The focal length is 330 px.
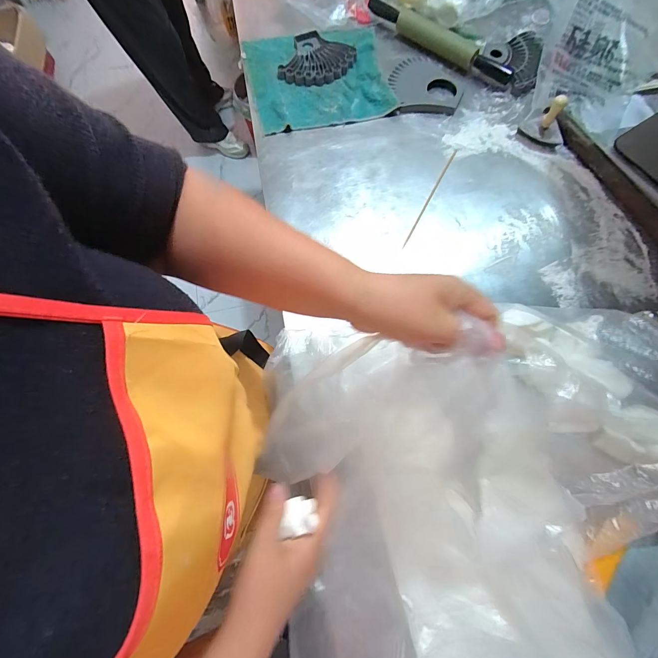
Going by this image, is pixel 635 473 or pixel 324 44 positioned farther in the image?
pixel 324 44

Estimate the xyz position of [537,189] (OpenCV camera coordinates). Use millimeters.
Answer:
(375, -250, 589)

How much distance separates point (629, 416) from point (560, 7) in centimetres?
78.2

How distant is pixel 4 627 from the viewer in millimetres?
122

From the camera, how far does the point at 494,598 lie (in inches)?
15.41

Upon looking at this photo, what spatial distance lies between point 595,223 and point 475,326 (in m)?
0.519

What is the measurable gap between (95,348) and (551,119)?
0.770m

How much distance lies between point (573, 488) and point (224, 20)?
7.988ft

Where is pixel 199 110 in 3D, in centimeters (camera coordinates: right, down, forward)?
(-55.0, -93.0, 138.3)

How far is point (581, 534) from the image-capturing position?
0.392 meters

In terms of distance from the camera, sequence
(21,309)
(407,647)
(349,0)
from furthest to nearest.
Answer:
1. (349,0)
2. (407,647)
3. (21,309)

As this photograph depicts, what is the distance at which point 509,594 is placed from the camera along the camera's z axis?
1.286 feet

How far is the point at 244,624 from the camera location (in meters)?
0.250

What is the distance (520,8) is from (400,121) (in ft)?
1.517

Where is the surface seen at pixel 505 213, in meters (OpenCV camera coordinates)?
(0.309, -0.201, 0.572)

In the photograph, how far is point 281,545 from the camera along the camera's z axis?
0.940 feet

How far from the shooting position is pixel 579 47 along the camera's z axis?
0.624m

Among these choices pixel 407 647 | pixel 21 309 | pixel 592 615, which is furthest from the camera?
pixel 592 615

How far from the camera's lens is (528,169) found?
60.1cm

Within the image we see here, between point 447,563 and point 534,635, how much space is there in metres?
0.114

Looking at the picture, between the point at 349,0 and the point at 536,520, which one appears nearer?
the point at 536,520

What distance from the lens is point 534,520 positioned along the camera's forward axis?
339 mm

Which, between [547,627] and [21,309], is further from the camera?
[547,627]
